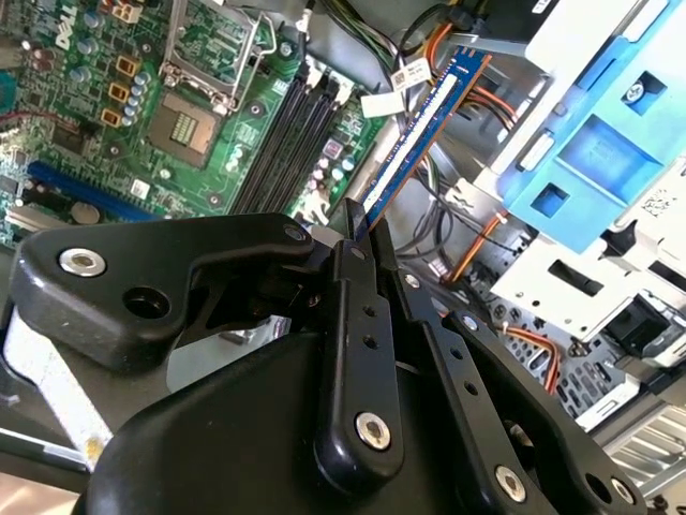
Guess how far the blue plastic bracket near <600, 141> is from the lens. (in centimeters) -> 15.3 cm.
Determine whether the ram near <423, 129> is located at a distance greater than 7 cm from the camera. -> Yes.
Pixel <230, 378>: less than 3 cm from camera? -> No.
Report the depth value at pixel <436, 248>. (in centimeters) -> 31.3 cm.
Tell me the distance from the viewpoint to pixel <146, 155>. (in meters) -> 0.300 m.
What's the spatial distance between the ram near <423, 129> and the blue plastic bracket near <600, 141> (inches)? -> 2.7 in.
